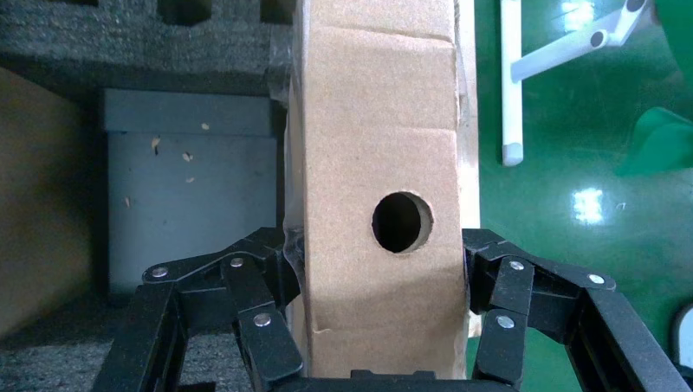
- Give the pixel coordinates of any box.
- 378,161
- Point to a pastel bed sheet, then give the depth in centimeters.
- Not visible.
